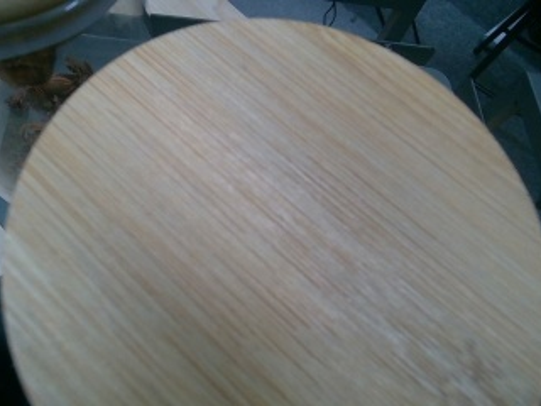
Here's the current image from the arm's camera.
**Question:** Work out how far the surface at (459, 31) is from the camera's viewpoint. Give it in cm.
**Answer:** 151.2

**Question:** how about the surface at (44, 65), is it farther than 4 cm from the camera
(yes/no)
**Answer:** Yes.

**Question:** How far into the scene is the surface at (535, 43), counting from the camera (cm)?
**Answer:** 89.1

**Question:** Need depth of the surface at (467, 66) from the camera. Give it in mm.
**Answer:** 1444

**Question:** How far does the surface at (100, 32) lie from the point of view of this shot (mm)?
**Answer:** 70

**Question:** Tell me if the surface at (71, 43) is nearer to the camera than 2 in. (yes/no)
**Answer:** No.

